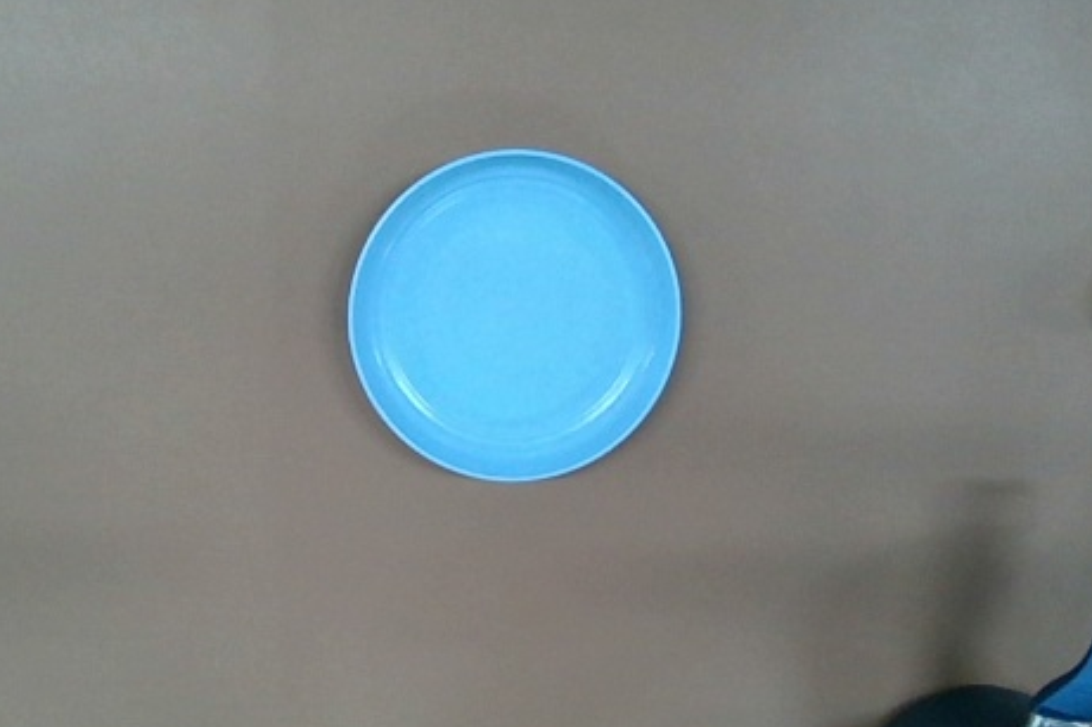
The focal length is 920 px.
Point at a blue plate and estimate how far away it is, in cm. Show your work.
Position in the image: (515, 313)
Opposite edges: (347, 316), (683, 316)
Span in pixels = 683 − 347 = 336 px
Physical span ≈ 20.0 cm
Distance = focal length × physical span ÷ span in pixels = 920 × 20.0 ÷ 336 = 54.8 cm
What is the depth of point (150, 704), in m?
0.65
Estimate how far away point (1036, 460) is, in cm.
57.8
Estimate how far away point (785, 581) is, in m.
0.61
